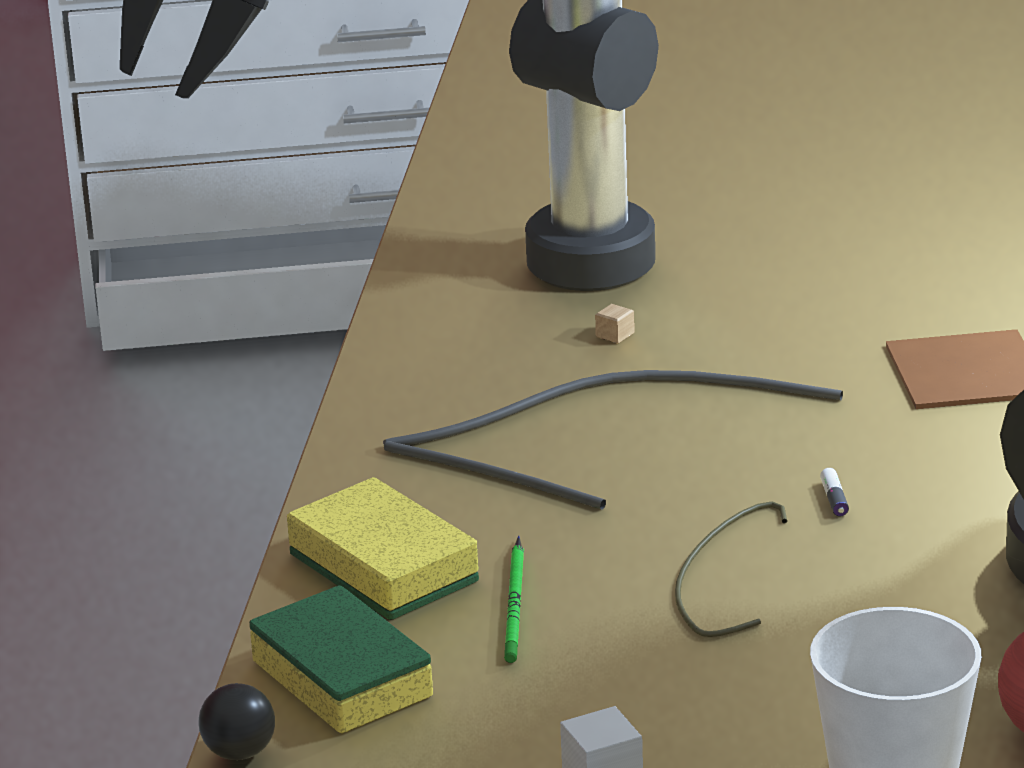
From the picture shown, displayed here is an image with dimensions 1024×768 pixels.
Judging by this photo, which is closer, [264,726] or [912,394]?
[264,726]

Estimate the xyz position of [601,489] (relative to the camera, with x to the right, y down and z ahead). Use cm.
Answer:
(5.7, 6.7, 203.0)

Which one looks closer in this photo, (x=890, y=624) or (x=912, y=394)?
(x=890, y=624)

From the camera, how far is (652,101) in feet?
8.463

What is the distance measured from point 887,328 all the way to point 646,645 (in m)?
0.433

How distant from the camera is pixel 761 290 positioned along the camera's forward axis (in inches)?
89.37

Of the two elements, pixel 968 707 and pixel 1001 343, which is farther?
pixel 1001 343

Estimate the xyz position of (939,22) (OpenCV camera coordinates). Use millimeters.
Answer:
(363, -307, 2703)

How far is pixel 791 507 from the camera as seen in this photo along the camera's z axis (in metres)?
2.000

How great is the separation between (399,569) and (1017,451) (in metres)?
0.372

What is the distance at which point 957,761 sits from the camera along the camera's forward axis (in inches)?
66.41

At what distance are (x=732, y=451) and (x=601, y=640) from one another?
9.38 inches

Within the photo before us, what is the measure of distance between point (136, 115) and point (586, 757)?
2129mm

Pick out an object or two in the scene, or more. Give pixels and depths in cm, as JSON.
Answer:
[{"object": "sponge", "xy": [341, 658], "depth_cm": 181.6}, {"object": "tile", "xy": [960, 368], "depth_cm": 214.5}]

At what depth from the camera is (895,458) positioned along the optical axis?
2.049 meters

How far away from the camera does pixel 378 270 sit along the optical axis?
2325mm

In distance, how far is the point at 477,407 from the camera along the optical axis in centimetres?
213.4

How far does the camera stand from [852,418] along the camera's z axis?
2098 mm
